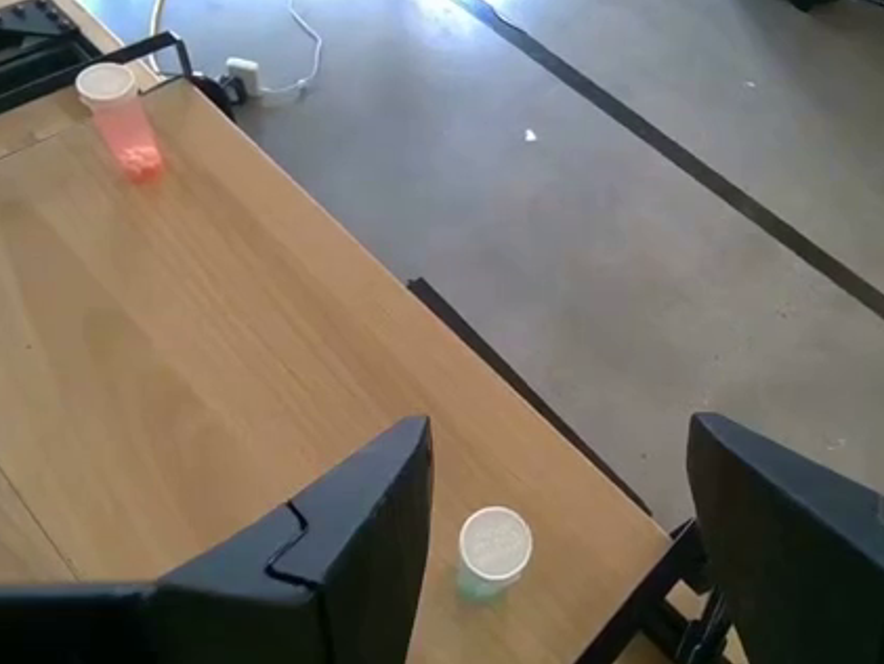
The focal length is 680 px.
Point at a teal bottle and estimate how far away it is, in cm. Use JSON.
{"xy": [492, 551], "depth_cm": 24.5}
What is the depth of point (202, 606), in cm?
3.9
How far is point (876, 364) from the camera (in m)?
1.66
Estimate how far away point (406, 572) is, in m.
0.09
